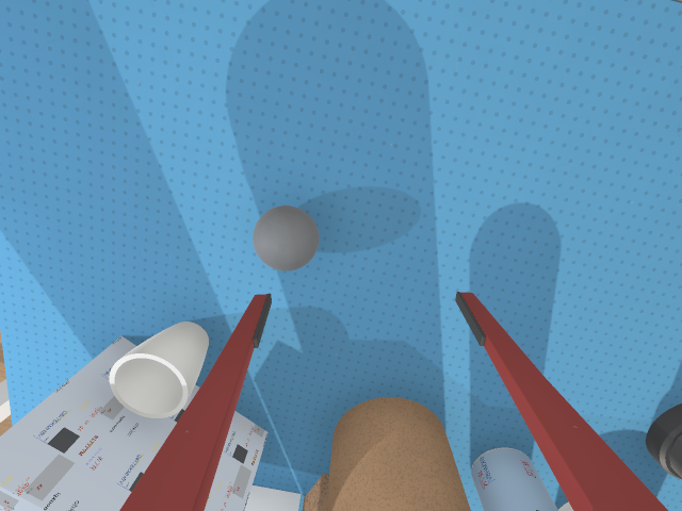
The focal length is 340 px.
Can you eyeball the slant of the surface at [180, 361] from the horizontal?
Approximately 85 deg
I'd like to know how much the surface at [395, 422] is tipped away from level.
Approximately 89 deg
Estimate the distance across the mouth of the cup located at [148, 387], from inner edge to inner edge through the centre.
Approximately 6 cm
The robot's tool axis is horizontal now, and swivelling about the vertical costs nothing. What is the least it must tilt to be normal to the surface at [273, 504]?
Approximately 0 deg
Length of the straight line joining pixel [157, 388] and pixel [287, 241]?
Approximately 19 cm
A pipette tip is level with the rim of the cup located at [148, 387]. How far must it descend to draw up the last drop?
Approximately 7 cm
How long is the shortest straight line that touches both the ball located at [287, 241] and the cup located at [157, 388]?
Approximately 10 cm
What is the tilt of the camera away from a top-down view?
Approximately 19 deg
